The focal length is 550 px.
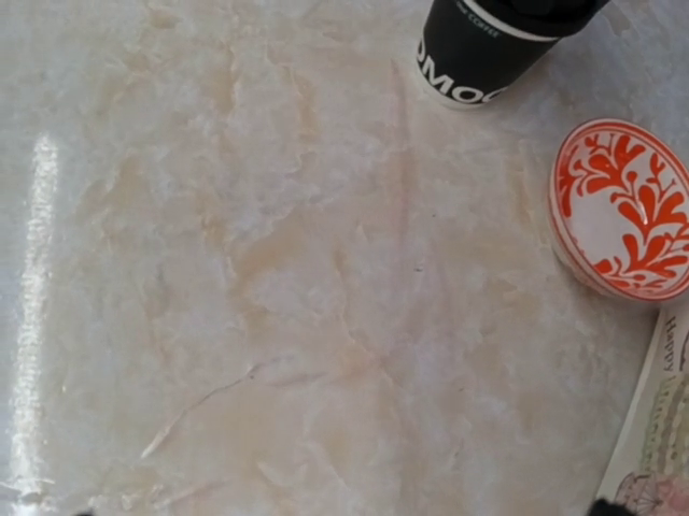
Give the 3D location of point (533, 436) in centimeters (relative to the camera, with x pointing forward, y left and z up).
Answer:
(30.6, -11.5, -10.6)

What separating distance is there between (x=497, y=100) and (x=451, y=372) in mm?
193

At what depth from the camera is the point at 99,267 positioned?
286 millimetres

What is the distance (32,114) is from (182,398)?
0.193m

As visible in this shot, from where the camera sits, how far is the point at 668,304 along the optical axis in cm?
34.0

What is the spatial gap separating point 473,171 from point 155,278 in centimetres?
20.7

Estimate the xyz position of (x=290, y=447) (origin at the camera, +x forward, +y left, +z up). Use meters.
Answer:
(0.280, 0.026, -0.100)

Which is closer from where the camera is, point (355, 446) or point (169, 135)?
point (355, 446)

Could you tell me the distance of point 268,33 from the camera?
1.143ft

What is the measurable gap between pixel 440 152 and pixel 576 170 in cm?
8.9

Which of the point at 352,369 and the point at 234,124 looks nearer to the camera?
the point at 352,369

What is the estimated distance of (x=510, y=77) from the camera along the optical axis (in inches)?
12.54

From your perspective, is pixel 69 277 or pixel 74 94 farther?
pixel 74 94

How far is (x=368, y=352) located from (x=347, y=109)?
0.153 meters

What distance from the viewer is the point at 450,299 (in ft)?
1.052

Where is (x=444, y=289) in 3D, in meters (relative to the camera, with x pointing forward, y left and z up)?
(0.321, -0.062, -0.018)

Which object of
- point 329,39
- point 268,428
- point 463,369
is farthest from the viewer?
point 329,39

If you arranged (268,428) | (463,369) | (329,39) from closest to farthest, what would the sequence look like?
1. (268,428)
2. (463,369)
3. (329,39)

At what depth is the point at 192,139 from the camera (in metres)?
0.317

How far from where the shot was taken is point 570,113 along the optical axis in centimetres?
38.1

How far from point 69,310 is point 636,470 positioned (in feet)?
1.080

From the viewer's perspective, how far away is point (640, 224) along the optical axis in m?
0.339

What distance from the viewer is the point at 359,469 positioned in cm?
28.3
